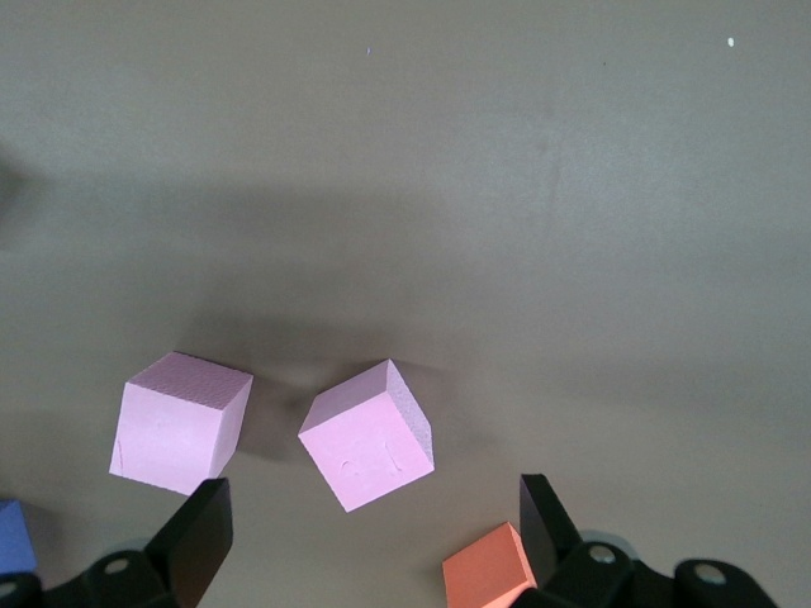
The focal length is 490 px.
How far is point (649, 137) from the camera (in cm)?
30.8
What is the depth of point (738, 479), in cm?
36.1
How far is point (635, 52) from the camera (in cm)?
29.8
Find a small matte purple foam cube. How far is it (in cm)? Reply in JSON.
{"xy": [364, 433], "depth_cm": 29.2}
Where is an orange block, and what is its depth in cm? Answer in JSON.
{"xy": [488, 573], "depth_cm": 34.1}
